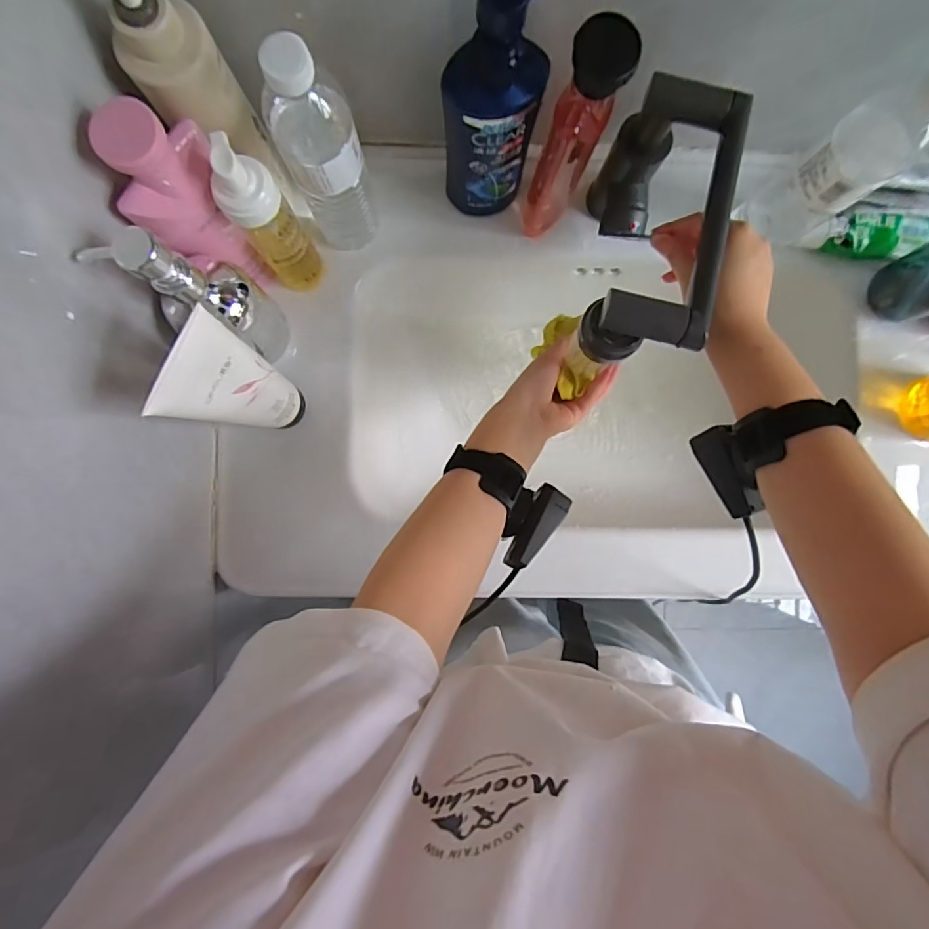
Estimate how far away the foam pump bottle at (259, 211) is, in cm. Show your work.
Endpoints: (209, 142), (320, 282)
Physical size ~ 15.4 cm
Size in pixels = sqrt((320 - 209)**2 + (282 - 142)**2) = 179 px
Focal length ~ 520 px
Distance = focal length * physical size / size in pixels = 520 * 15.4 / 179 = 44.7 cm
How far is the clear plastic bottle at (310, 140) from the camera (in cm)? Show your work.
Endpoints: (267, 35), (369, 241)
Physical size ~ 19.0 cm
Size in pixels = sqrt((369 - 267)**2 + (241 - 35)**2) = 230 px
Distance = focal length * physical size / size in pixels = 520 * 19.0 / 230 = 43.0 cm
